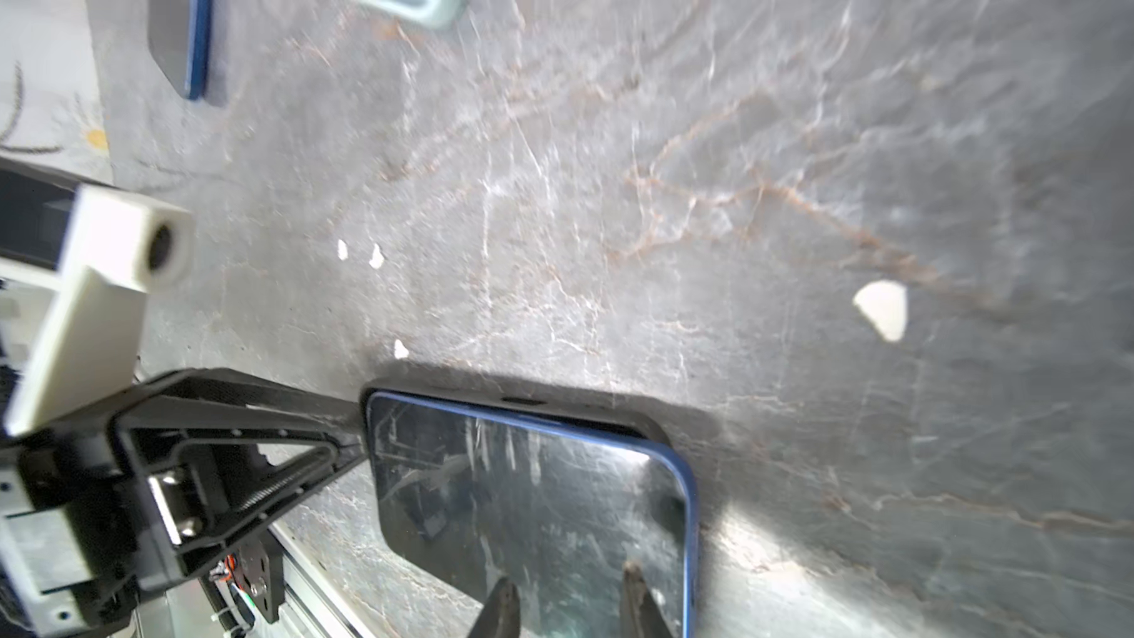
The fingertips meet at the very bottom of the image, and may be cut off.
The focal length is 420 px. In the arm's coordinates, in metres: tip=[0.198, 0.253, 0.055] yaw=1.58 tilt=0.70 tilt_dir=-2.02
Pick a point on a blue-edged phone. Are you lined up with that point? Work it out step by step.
Blue-edged phone: at (536, 498)
Going straight down, the gripper lands at: (630, 534)
Error right in the image: about -0.032 m
Error up in the image: about 0.001 m
Image right, in the arm's axes = (cos(yaw), sin(yaw)) = (cos(1.58), sin(1.58)) = (-0.009, 1.000)
Image up, in the arm's axes = (-sin(yaw), cos(yaw)) = (-1.000, -0.009)
Move = error right * image right + error up * image up = -0.032 * (-0.009, 1.000) + 0.001 * (-1.000, -0.009) = (-0.001, -0.032) m
Target = tip + move = (0.198, 0.253) + (-0.001, -0.032) = (0.197, 0.221) m
Length of the move = sqrt((-0.001)^2 + (-0.032)^2) = 0.032 m
Lined up (within 0.02 m)? 0.032 >= 0.02, so no
